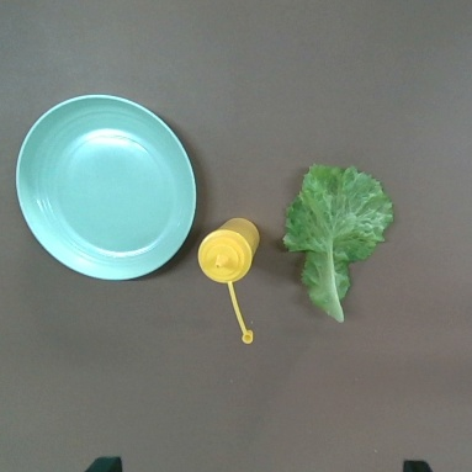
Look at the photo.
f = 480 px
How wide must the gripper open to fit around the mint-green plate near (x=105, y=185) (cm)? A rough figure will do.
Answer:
About 20cm.
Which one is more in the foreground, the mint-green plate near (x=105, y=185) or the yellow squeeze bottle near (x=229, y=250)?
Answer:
The yellow squeeze bottle.
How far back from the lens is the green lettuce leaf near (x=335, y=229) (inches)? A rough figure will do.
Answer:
About 21in.
